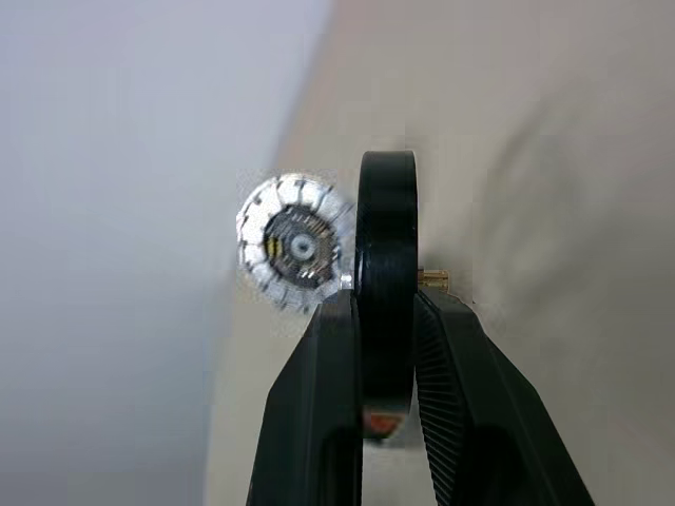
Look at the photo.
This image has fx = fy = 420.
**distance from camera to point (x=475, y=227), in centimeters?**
About 20.6 centimeters from the camera.

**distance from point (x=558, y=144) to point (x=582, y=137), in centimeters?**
It comes to 1.1 centimeters.

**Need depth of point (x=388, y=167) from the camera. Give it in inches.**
Depth: 4.0 inches.

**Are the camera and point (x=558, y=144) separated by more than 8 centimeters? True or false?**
True

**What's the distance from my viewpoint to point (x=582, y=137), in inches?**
Estimated at 6.2 inches.

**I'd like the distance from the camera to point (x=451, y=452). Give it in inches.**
Looks like 2.6 inches.

